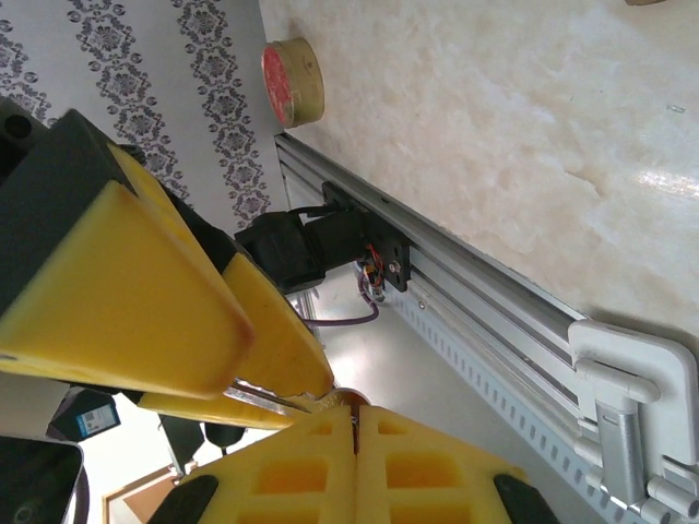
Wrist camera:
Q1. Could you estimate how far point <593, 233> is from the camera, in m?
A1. Its depth is about 0.234 m.

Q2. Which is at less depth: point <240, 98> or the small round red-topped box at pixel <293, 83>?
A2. The small round red-topped box at pixel <293, 83>.

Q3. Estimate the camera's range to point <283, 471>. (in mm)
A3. I'd say 72 mm.

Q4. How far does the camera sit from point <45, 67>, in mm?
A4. Estimated at 561 mm.

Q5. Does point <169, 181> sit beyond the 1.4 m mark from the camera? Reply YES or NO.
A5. NO.

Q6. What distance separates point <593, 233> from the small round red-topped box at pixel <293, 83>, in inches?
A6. Roughly 14.2 in.

